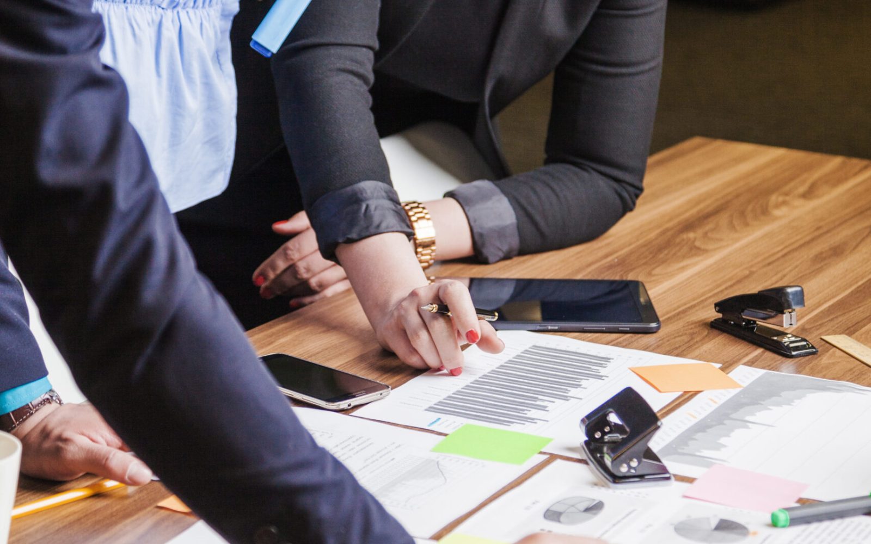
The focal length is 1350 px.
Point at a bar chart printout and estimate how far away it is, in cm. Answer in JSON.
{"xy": [523, 388], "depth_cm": 109.8}
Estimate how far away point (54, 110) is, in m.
0.692
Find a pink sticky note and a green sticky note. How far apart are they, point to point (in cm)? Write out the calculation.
Pink sticky note: pixel (744, 489), depth ≈ 93.6 cm
Green sticky note: pixel (492, 444), depth ≈ 100.5 cm
Difference in the image plane ≈ 17.3 cm
Depth difference = 100.5 - 93.6 = 6.9 cm
Straight-line distance = √(difference in the image plane² + depth difference²) = √(17.3² + 6.9²) = 18.6 cm
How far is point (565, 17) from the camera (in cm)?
150.2
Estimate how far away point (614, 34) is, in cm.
150.6
